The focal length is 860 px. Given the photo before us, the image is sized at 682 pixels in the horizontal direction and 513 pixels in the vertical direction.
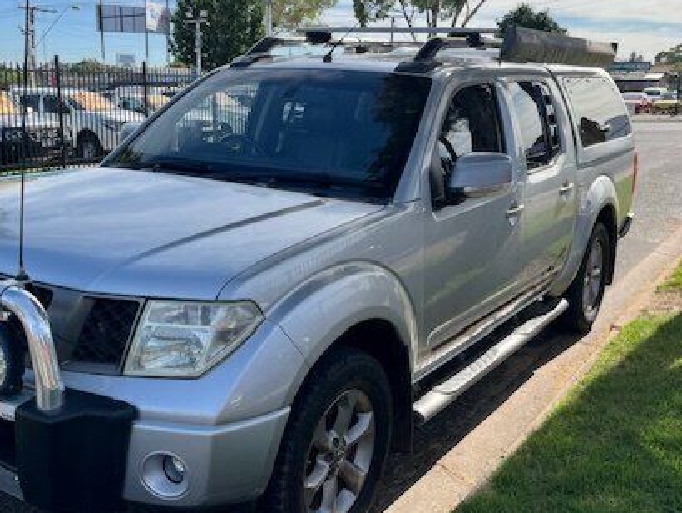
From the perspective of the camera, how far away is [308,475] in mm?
3109

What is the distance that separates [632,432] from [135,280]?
2563mm

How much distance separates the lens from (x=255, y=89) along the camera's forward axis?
4.44 meters

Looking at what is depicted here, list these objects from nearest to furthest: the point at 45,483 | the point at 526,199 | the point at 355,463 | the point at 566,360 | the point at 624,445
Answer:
the point at 45,483, the point at 355,463, the point at 624,445, the point at 526,199, the point at 566,360

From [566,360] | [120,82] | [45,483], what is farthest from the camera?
[120,82]

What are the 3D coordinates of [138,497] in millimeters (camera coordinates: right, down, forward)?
(-636, 757, 2656)

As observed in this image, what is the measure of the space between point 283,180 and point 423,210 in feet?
2.07

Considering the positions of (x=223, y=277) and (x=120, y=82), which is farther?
(x=120, y=82)

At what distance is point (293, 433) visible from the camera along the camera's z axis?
287 cm

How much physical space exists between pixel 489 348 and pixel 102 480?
2584 mm

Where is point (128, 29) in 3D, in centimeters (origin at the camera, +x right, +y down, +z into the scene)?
(-1852, -1984, 7389)

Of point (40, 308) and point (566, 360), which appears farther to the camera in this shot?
point (566, 360)

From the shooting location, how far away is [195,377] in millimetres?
2634

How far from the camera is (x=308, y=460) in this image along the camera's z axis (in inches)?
121

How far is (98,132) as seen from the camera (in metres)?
18.4

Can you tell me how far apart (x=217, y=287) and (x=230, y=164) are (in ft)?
4.78

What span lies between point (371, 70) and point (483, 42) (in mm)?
1243

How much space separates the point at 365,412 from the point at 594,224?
3302 millimetres

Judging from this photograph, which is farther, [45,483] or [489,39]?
[489,39]

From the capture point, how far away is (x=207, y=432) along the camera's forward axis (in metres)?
2.58

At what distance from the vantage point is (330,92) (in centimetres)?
418

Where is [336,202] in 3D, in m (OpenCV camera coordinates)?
(-0.02, -0.22, 3.52)

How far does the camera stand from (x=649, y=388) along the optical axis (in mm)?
4711
